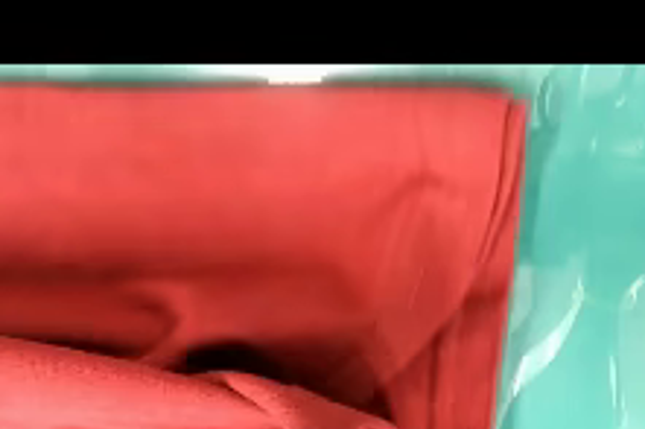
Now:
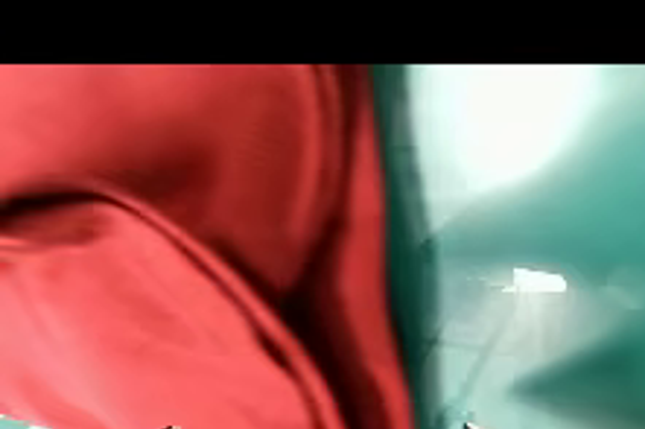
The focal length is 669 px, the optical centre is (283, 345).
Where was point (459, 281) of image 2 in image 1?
[608, 269]
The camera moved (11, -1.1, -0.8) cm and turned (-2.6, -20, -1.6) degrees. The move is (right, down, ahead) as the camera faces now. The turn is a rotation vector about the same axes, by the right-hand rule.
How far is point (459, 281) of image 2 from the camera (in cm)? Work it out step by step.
Same point in image 1: (608, 269)
Lens distortion: small
With the camera's turn undone = (608, 269) rotated by (2.6, 20, 1.6) degrees = (981, 226)
Disparity in x = 981 - 459 = 522 px
Pixels from centre = 981 - 283 = 698 px
Depth = (focal length * move right - pixels from centre * move ahead) / disparity = (669 * 11 - 698 * (-0.8)) / 522 = (7359 - (-558.4)) / 522 = 7917.4 / 522 = 15.2 cm
